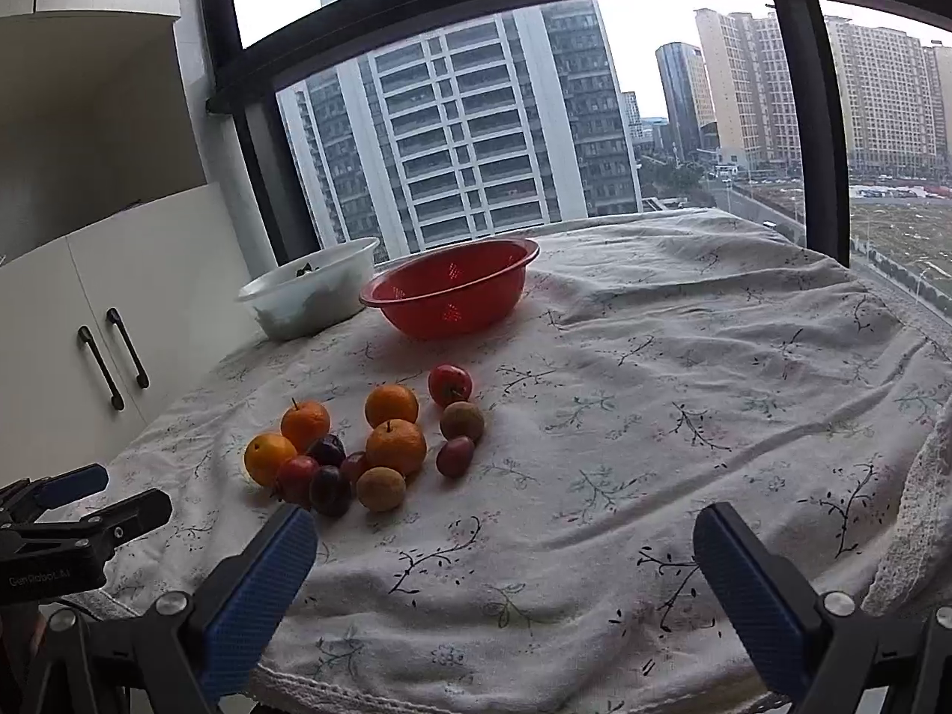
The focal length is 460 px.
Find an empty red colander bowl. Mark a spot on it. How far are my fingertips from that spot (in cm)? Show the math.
Where the fingertips would meet: at (505, 501), depth ~ 12.9 cm
Empty red colander bowl: at (452, 296), depth ~ 41.1 cm
Ahead = object depth - fingertip depth = 41.1 - 12.9 = 28.2 cm
Right of the fingertips ~ -4.5 cm
Down from the fingertips ~ -10.7 cm
Total distance = sqrt(ahead**2 + right**2 + down**2) = sqrt(28.2**2 + (-4.5)**2 + (-10.7)**2) = 30.5 cm
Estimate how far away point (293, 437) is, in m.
0.32
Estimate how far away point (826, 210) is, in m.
0.77
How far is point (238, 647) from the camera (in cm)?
6.5
